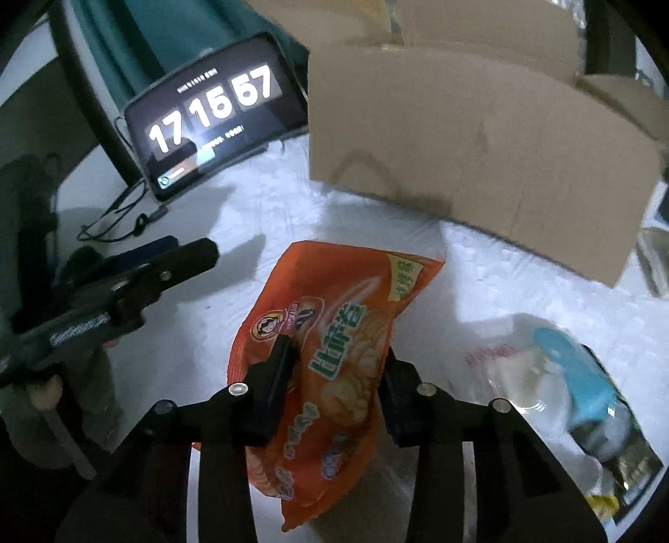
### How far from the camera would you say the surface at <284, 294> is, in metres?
0.134 metres.

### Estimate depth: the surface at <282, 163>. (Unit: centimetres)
28.0 centimetres.

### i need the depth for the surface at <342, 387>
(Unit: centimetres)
8.9 centimetres.

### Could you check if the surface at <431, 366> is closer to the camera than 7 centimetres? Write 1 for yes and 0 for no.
0

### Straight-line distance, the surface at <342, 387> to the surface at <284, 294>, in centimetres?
6.1 centimetres.

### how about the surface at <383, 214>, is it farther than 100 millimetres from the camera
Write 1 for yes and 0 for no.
1

